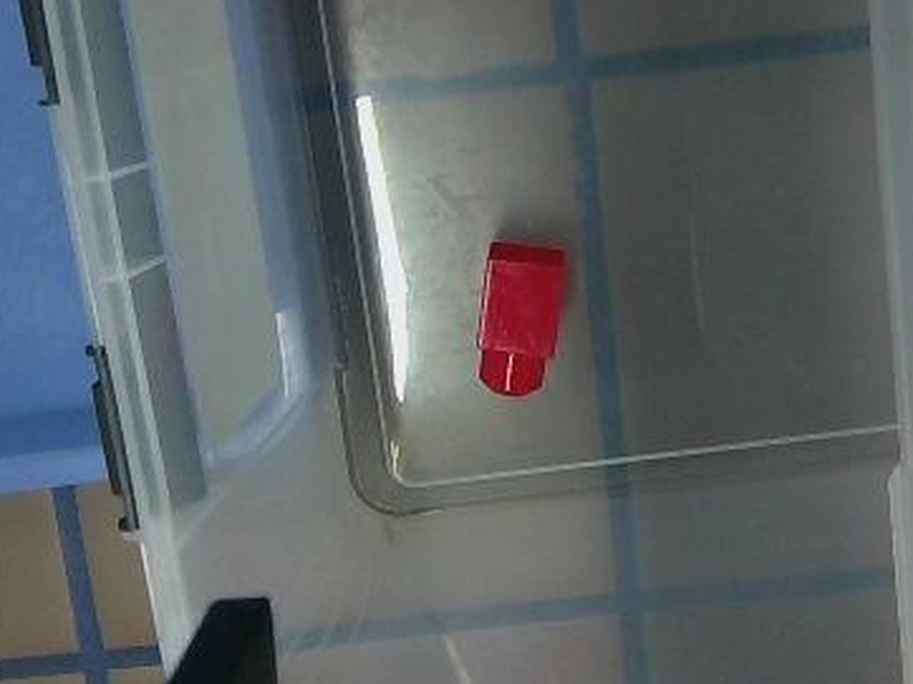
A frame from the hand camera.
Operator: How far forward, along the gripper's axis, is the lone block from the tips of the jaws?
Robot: ~29.3 centimetres
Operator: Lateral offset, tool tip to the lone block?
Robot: 1.8 centimetres left
